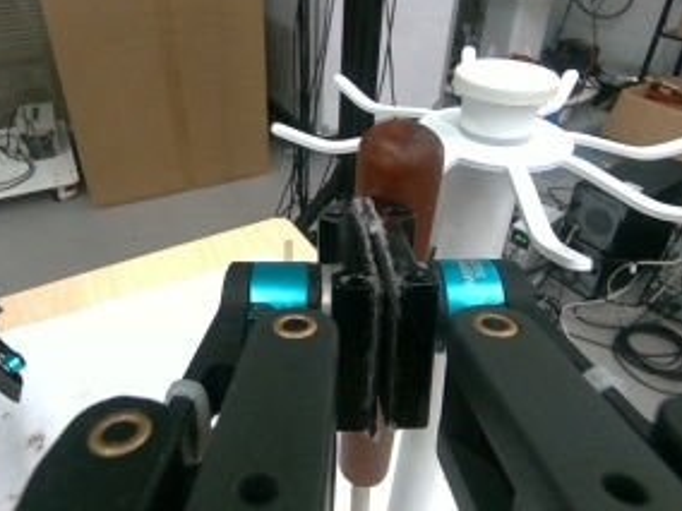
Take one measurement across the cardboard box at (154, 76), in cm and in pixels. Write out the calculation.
True span ≈ 71.7 cm
Edge pixels: (61, 82), (262, 71)
Apparent span = √((262 - 61)² + (82 - 71)²) = 201 px
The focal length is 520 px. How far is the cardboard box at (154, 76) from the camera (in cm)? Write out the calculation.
Distance = focal length × true span / apparent span = 520 × 71.7 / 201 = 185.5 cm
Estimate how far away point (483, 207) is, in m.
0.14
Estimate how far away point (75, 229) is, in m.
1.89
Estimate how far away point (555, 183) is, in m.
2.22
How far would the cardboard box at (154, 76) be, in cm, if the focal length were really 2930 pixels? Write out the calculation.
Distance = focal length × true span / apparent span = 2930 × 71.7 / 201 = 1045.2 cm
